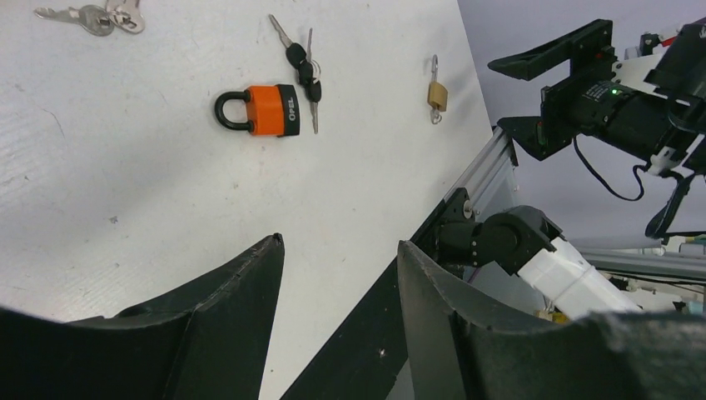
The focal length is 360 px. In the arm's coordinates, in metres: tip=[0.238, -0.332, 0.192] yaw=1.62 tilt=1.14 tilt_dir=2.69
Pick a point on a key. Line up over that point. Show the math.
Key: at (89, 17)
Spot straight below the gripper: (177, 231)
Error right in the image: about -0.061 m
Error up in the image: about 0.143 m
Image right, in the arm's axes = (cos(yaw), sin(yaw)) = (cos(1.62), sin(1.62)) = (-0.049, 0.999)
Image up, in the arm's axes = (-sin(yaw), cos(yaw)) = (-0.999, -0.049)
Move = error right * image right + error up * image up = -0.061 * (-0.049, 0.999) + 0.143 * (-0.999, -0.049) = (-0.140, -0.068) m
New position = tip + move = (0.238, -0.332) + (-0.140, -0.068) = (0.098, -0.400) m
Length of the move = sqrt((-0.140)^2 + (-0.068)^2) = 0.156 m
Lined up to begin with (within 0.02 m)? 0.156 >= 0.02, so no
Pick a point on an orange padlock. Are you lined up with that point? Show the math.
Orange padlock: at (270, 100)
Spot straight below the gripper: (177, 231)
Error right in the image: about 0.066 m
Error up in the image: about 0.112 m
Image right, in the arm's axes = (cos(yaw), sin(yaw)) = (cos(1.62), sin(1.62)) = (-0.049, 0.999)
Image up, in the arm's axes = (-sin(yaw), cos(yaw)) = (-0.999, -0.049)
Move = error right * image right + error up * image up = 0.066 * (-0.049, 0.999) + 0.112 * (-0.999, -0.049) = (-0.115, 0.060) m
New position = tip + move = (0.238, -0.332) + (-0.115, 0.060) = (0.123, -0.272) m
Length of the move = sqrt((-0.115)^2 + 0.060^2) = 0.130 m
Lined up (within 0.02 m)? 0.130 >= 0.02, so no
